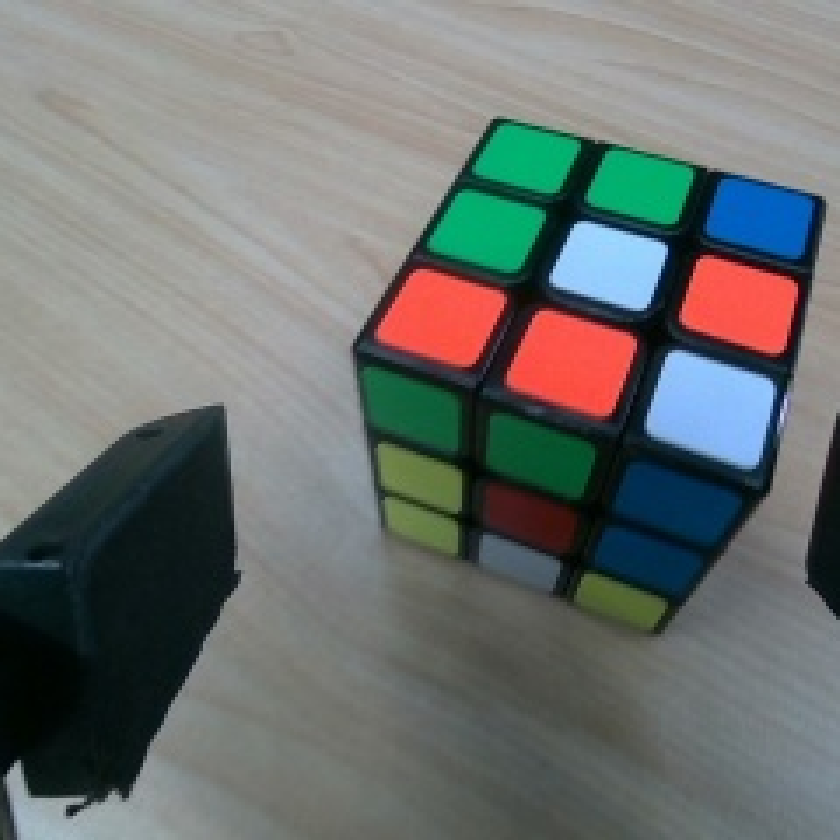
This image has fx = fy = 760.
the puzzle cube located at (582, 372) grasp width - 0.055 m.
the puzzle cube located at (582, 372) depth - 0.099 m.
